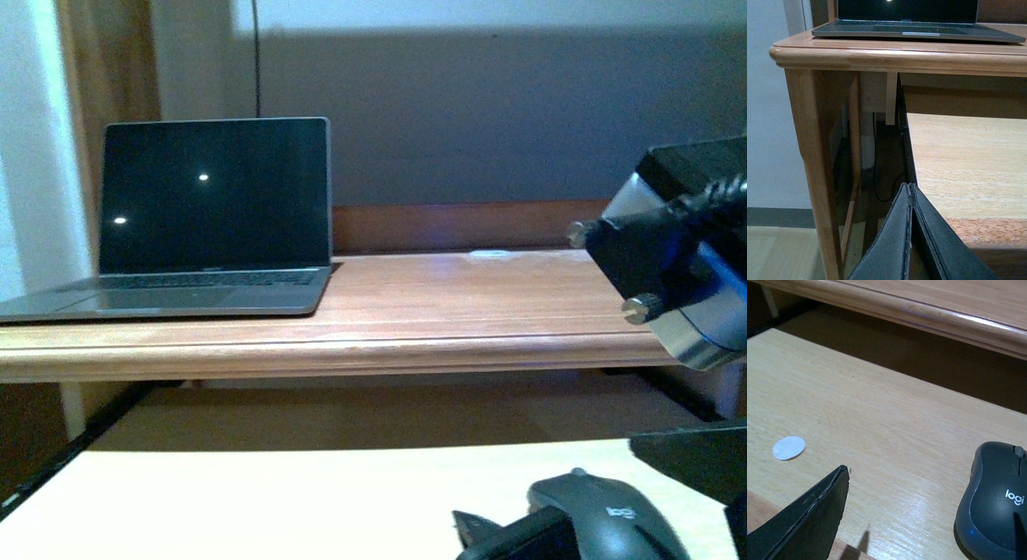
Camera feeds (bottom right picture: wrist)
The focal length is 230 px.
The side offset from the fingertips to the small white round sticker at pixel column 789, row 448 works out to 11.9 centimetres to the left.
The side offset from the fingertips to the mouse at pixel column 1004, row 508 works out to 4.1 centimetres to the right.
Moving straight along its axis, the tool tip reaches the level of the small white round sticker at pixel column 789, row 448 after 8.0 centimetres.
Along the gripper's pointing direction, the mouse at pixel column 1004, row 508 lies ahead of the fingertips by 1.9 centimetres.
